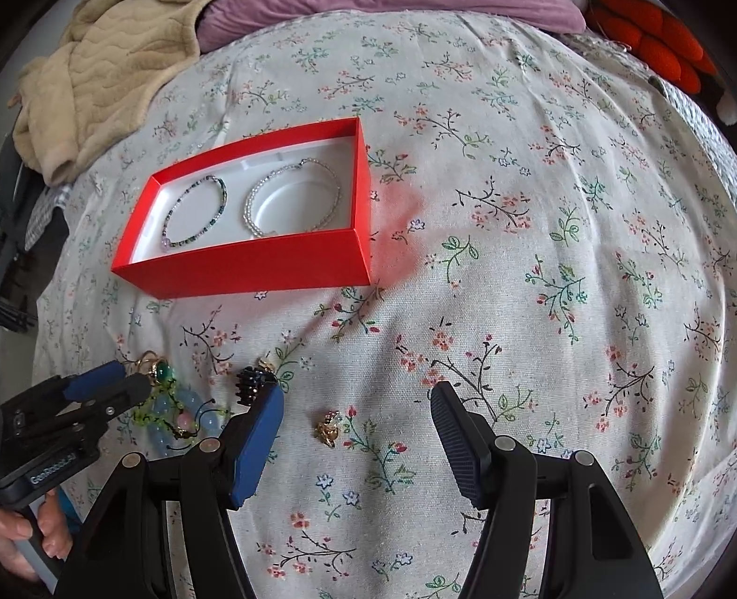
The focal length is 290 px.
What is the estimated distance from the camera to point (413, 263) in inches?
6.56

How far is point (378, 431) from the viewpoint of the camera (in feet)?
0.46

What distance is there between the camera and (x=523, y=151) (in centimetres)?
19.0

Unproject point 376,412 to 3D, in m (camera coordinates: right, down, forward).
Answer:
(0.004, 0.060, 0.146)

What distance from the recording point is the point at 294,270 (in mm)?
153

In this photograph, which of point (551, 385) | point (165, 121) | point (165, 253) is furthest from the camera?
point (165, 121)

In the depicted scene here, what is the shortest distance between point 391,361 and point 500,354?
6.0cm

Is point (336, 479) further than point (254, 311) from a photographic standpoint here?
No

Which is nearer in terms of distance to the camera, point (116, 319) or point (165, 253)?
point (165, 253)

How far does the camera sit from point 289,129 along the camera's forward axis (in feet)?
0.53

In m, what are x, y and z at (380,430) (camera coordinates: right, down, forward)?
(0.007, 0.069, 0.141)

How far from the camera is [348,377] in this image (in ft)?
0.51

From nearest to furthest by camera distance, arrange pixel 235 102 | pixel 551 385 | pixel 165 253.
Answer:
pixel 551 385 → pixel 165 253 → pixel 235 102

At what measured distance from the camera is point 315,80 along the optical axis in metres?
0.25

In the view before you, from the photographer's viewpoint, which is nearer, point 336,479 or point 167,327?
point 336,479

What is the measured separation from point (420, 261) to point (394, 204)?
52mm

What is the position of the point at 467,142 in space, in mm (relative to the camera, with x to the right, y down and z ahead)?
(80, -128, 200)

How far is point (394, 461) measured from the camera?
0.13m

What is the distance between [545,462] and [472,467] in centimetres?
2.4

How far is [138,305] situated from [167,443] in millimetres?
116

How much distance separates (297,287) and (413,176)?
113 millimetres

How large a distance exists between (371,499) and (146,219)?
251 millimetres

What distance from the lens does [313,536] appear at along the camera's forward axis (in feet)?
0.39
